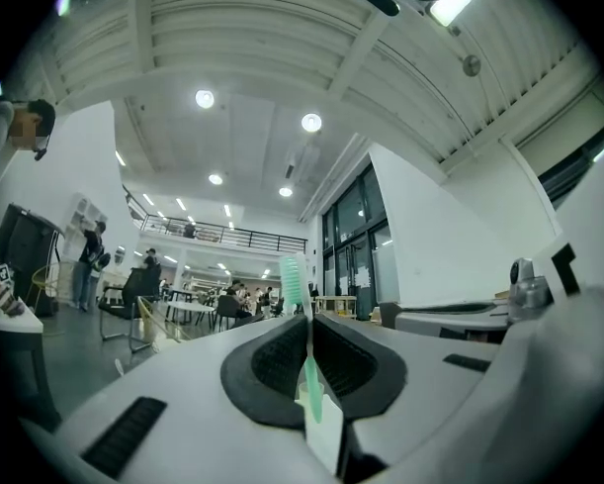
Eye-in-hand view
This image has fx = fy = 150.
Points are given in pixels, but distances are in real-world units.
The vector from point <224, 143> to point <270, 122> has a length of 1.74 m.
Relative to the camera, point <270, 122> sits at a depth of 3.65 m.
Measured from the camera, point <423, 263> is 1.85 m away.
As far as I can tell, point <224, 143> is 4.16 m from the camera.
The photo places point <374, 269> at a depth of 3.22 m.
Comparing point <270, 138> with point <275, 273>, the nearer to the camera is point <270, 138>.
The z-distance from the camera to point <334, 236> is 5.20 m.
